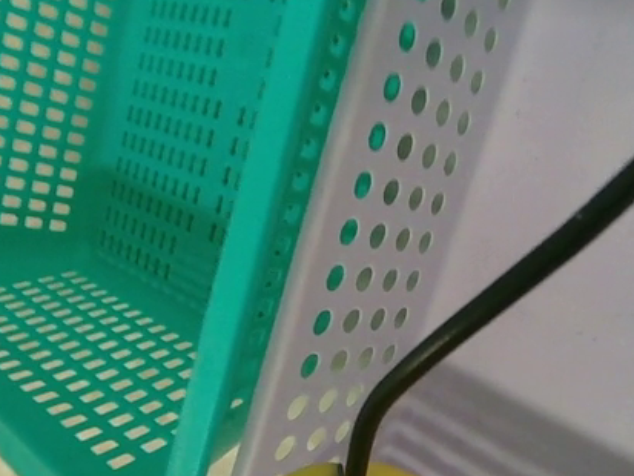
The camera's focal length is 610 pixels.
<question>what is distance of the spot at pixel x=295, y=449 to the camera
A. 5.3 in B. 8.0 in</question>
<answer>B.</answer>
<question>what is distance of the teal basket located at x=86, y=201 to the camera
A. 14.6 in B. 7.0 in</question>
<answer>A.</answer>
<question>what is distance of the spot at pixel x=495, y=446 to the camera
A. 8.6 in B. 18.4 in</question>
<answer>A.</answer>
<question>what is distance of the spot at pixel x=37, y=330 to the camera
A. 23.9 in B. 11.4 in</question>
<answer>B.</answer>
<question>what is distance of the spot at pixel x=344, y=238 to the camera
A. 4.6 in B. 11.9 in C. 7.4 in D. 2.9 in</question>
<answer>C.</answer>
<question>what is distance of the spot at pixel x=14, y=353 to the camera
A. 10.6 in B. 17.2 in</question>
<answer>A.</answer>
